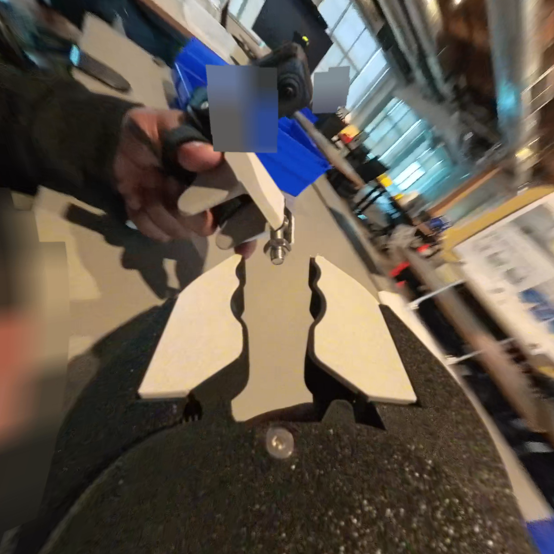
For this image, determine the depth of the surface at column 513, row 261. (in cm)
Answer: Somewhere near 49.2 centimeters.
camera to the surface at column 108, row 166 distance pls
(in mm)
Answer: I'd estimate 192 millimeters.
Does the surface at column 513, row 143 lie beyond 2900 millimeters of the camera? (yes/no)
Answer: yes
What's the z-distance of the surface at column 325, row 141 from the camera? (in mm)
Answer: About 2873 millimeters.
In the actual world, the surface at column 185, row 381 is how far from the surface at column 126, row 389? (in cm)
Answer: Roughly 1.4 centimeters.
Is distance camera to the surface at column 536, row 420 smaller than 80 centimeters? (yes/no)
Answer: no
